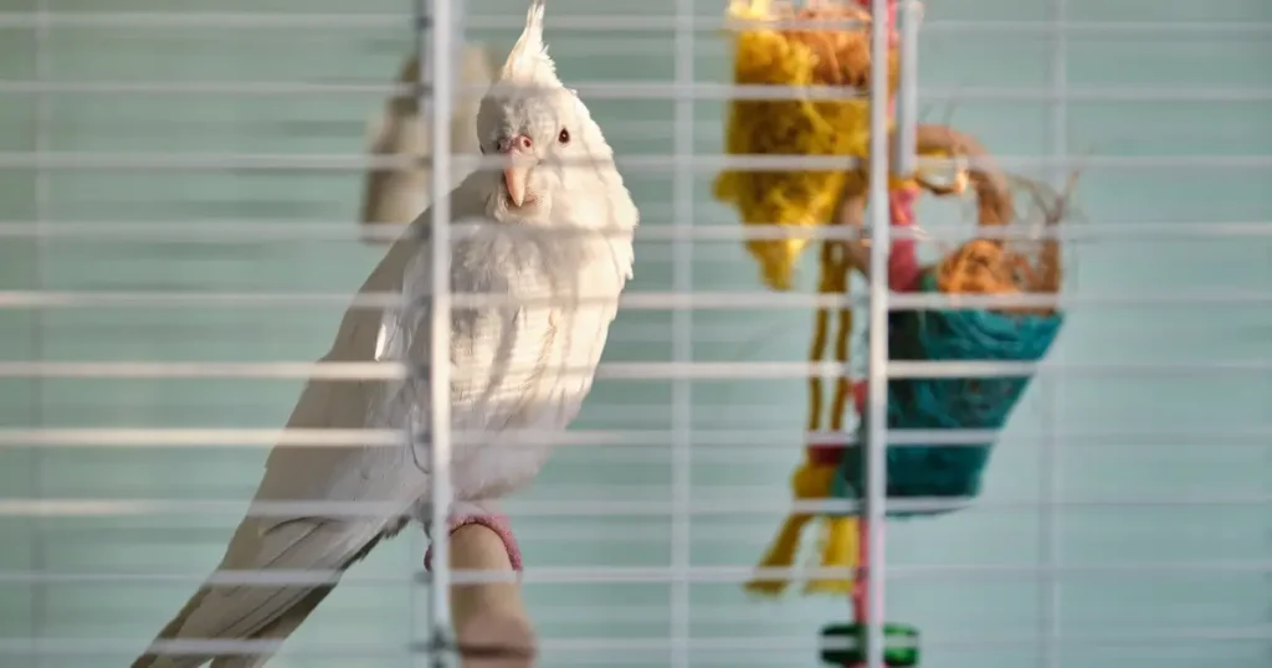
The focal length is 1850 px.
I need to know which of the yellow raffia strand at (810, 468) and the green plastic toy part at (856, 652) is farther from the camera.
The yellow raffia strand is the farther one.
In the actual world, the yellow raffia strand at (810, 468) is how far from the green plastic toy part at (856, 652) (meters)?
That's roughly 0.126 m.
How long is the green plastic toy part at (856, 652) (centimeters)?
close to 3.2 cm
